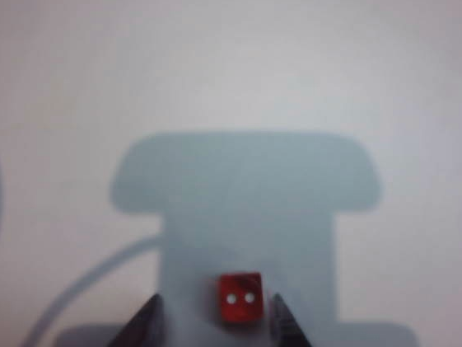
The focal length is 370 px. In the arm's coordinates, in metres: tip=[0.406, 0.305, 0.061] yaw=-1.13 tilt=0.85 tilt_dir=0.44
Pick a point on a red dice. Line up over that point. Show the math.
Red dice: pixel (241, 303)
Spot straight below the gripper: (219, 292)
Offset right in the image: about 0.006 m
Offset up in the image: about -0.002 m
Image right, in the arm's axes = (cos(yaw), sin(yaw)) = (cos(-1.13), sin(-1.13)) = (0.427, -0.904)
Image up, in the arm's axes = (-sin(yaw), cos(yaw)) = (0.904, 0.427)
Move = offset right * image right + offset up * image up = 0.006 * (0.427, -0.904) + (-0.002) * (0.904, 0.427) = (0.001, -0.006) m
Target = tip + move = (0.406, 0.305) + (0.001, -0.006) = (0.407, 0.299) m
Length of the move = sqrt(0.001^2 + (-0.006)^2) = 0.006 m
Already lined up (within 0.02 m)? 0.006 < 0.02, so yes
